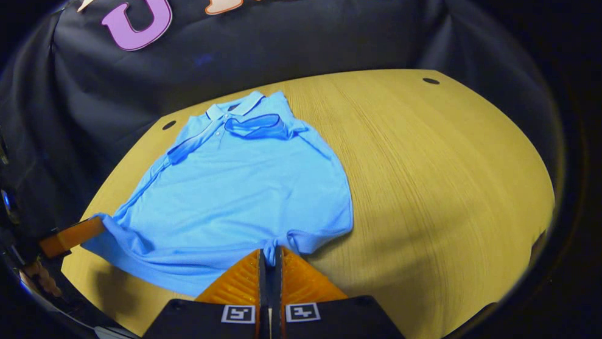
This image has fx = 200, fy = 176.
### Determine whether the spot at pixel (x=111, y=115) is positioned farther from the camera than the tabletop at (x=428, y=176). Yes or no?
yes

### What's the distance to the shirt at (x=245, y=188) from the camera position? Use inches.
9.4 in

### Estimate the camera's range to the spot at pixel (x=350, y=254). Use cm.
15.7 cm

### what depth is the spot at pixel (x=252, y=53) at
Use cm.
48.1 cm

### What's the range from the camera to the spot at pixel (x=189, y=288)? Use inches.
5.2 in

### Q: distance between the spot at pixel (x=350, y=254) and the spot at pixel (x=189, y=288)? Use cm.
15.9 cm

